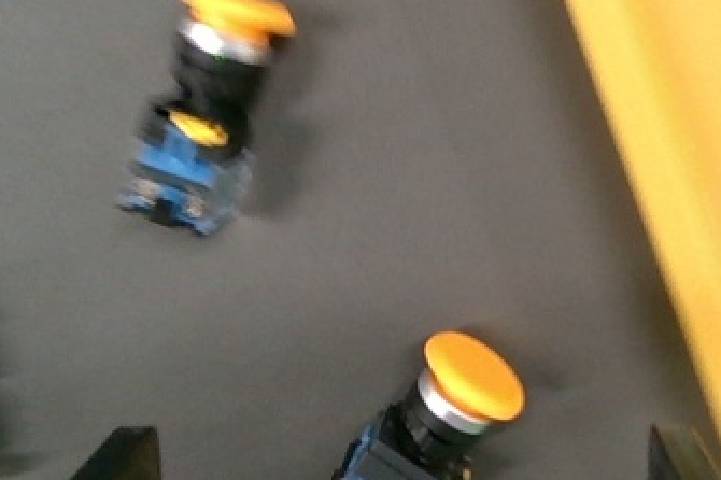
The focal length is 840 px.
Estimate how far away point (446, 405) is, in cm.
27.7
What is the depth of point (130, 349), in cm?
31.3
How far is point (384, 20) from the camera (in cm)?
28.9
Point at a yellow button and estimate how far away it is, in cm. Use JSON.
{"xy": [472, 375], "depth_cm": 28.0}
